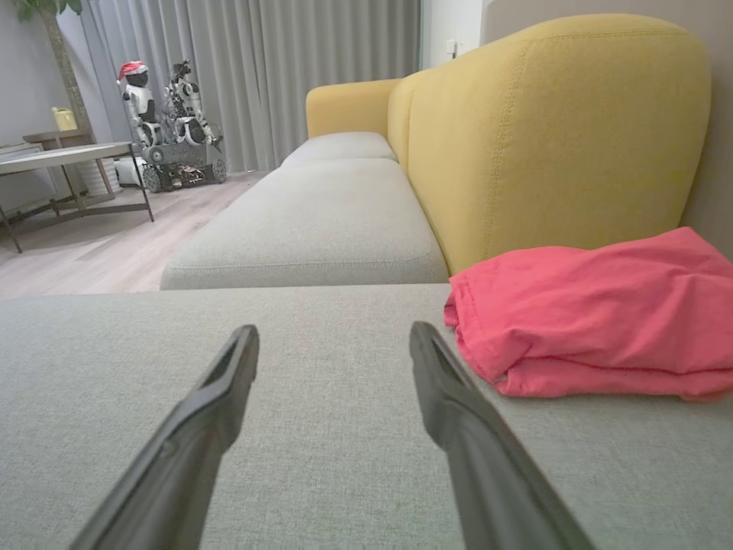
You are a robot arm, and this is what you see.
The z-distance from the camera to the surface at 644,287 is 12.1 in.
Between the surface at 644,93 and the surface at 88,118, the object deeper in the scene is the surface at 88,118.
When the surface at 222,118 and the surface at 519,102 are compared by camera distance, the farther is the surface at 222,118.
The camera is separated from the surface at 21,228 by 89.8 in.
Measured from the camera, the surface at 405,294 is 18.3 in away.
